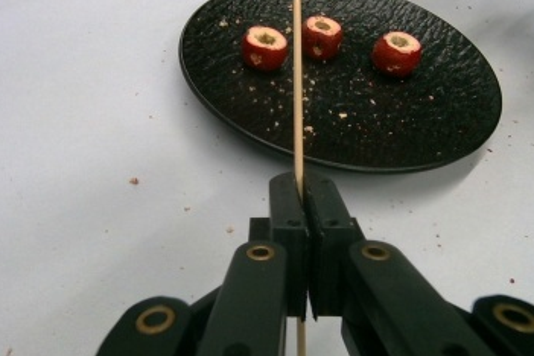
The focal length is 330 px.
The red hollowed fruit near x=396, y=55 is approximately 3.1 centimeters in width.
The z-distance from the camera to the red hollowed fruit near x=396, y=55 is 21.5 centimeters.
